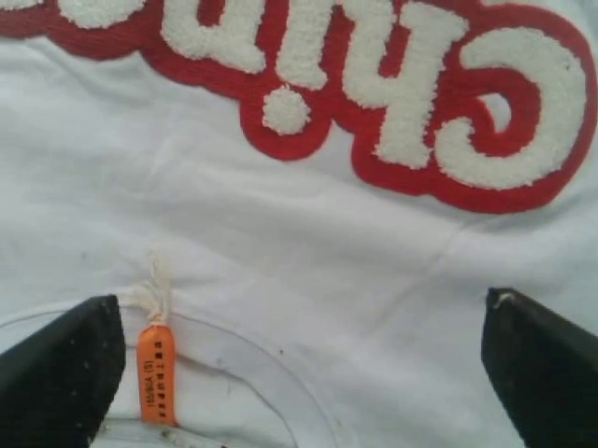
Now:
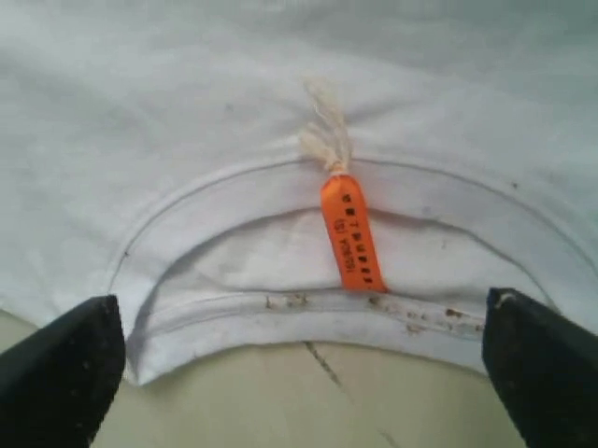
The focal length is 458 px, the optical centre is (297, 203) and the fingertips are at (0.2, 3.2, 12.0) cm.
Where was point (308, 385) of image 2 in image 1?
out of view
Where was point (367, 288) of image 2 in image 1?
[161, 422]
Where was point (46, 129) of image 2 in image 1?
out of view
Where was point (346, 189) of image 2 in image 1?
[159, 336]
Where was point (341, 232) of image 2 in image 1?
[148, 371]
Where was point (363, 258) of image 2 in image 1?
[161, 394]
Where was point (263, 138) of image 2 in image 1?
[104, 284]
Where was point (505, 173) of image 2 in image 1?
[276, 342]
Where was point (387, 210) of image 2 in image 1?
[190, 357]
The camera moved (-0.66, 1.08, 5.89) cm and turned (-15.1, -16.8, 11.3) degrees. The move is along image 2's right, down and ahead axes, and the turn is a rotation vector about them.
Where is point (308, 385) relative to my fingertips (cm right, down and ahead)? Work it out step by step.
Match in image 1: out of view, so can't triangulate
Estimated depth ≈ 18.7 cm
Right of the camera = (x - centre x) · depth / focal length = (308 - 297) · 18.7 / 458 = 0.4 cm
Down from the camera = (y - centre y) · depth / focal length = (385 - 203) · 18.7 / 458 = 7.4 cm
From the fingertips = (right, down, depth) - fingertips = (0.4, 7.4, 18.7) - (0.2, 3.2, 12.0) = (0.2, 4.2, 6.7) cm
Between the fingers? no
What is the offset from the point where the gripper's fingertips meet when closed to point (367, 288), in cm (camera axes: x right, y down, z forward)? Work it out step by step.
Match in image 1: (161, 422)
Lens distortion: small
Corrected for the turn = (161, 422) rotated by (15.1, 16.8, -11.3) degrees = (333, 290)
Shift in x = 333 - 367 = -34 px
Pixels from centre = 333 - 297 = 36 px
Depth = (focal length · move right - pixels from centre · move ahead) / shift = (458 · (-0.66) - 36 · 5.89) / (-34) = (-302.28 - 212.04) / (-34) = -514.32 / (-34) = 15.1 cm
Right of the camera = (x - centre x) · depth / focal length = (367 - 297) · 15.1 / 458 = 2.3 cm
Down from the camera = (y - centre y) · depth / focal length = (288 - 203) · 15.1 / 458 = 2.8 cm
From the fingertips = (right, down, depth) - fingertips = (2.3, 2.8, 15.1) - (0.2, 3.2, 12.0) = (2.1, -0.4, 3.1) cm
Between the fingers? no
